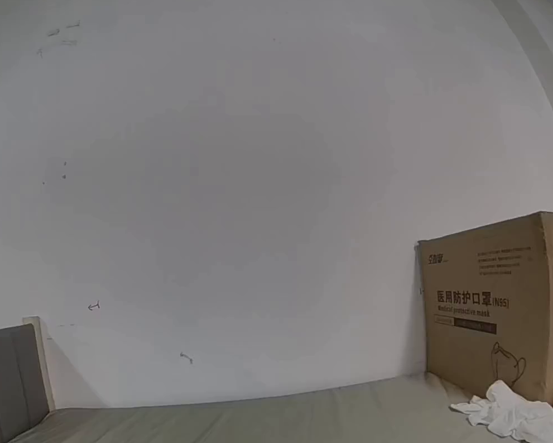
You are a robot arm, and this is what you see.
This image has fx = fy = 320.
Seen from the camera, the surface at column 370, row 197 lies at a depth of 1.209 meters.
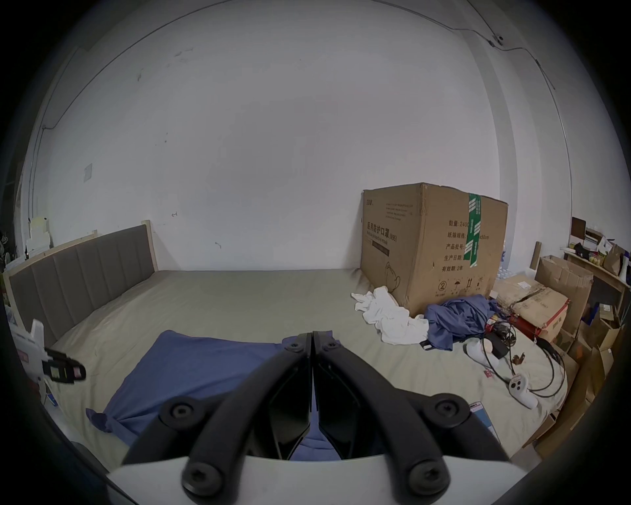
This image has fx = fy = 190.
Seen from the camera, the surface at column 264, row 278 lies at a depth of 1.009 meters.
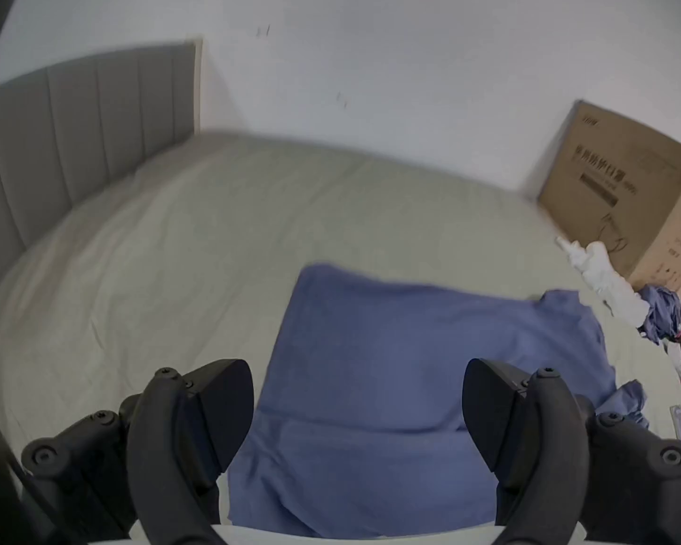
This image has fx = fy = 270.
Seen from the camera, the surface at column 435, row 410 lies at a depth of 0.282 meters.
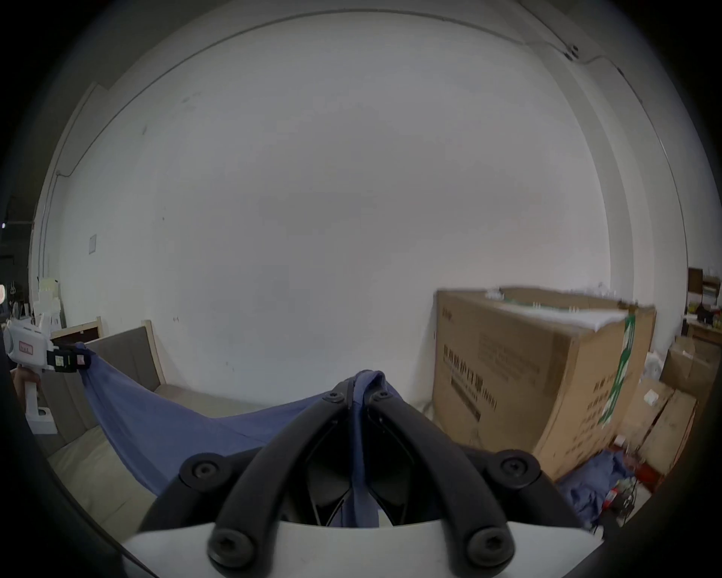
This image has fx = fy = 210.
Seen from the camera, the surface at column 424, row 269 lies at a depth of 0.792 meters.
